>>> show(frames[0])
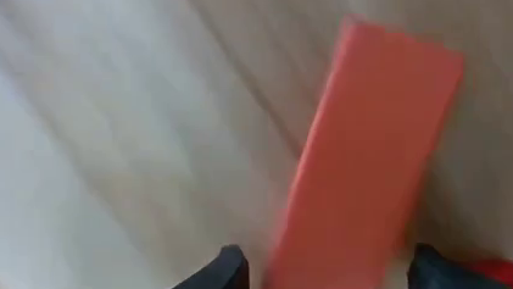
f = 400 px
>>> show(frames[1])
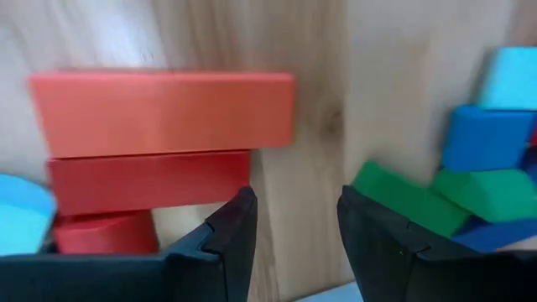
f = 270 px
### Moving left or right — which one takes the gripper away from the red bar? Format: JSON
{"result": "right"}

